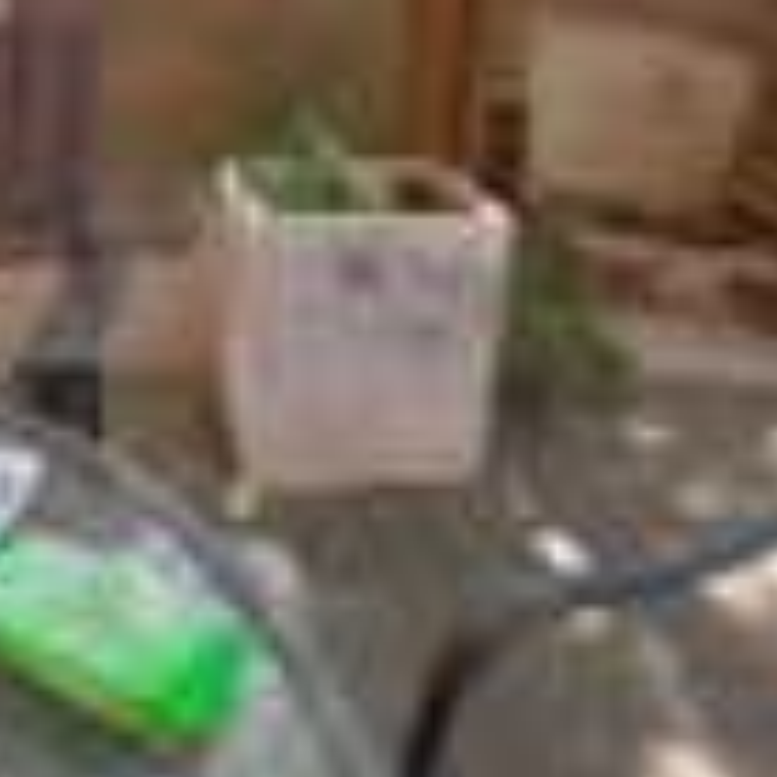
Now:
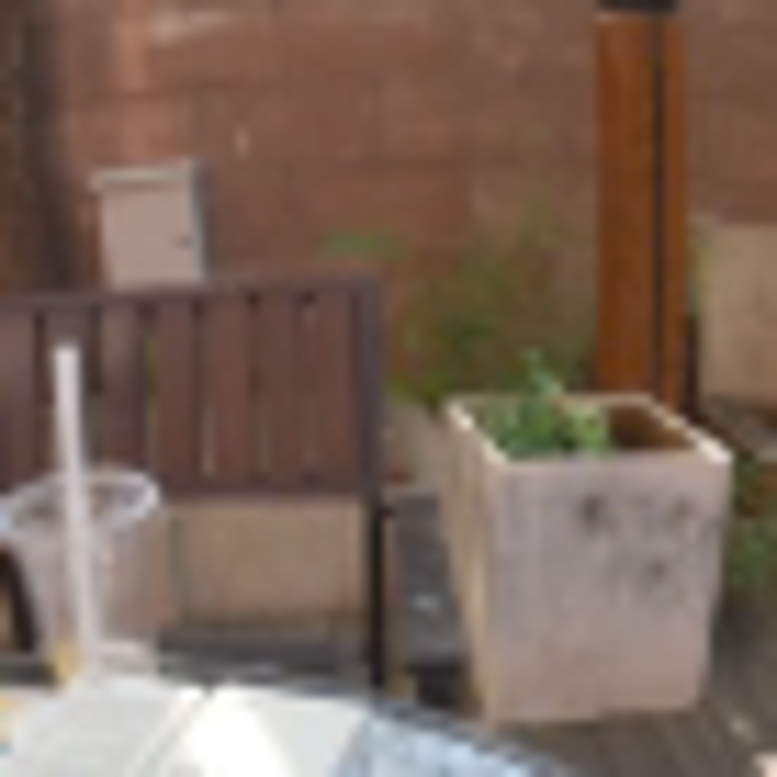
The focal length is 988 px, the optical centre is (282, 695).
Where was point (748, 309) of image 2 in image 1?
[580, 105]
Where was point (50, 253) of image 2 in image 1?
out of view
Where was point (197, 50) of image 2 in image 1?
out of view
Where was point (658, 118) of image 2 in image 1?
out of view
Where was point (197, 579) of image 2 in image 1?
out of view
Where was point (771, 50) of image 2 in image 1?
out of view
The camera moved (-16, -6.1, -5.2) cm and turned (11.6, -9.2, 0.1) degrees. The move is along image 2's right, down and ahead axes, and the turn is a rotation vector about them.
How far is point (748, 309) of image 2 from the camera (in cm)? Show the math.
In image 1: (580, 105)
Lens distortion: too large to triangulate
Depth ≈ 289.6 cm
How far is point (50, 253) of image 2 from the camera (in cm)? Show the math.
In image 1: out of view, so can't triangulate
Depth ≈ 293.4 cm
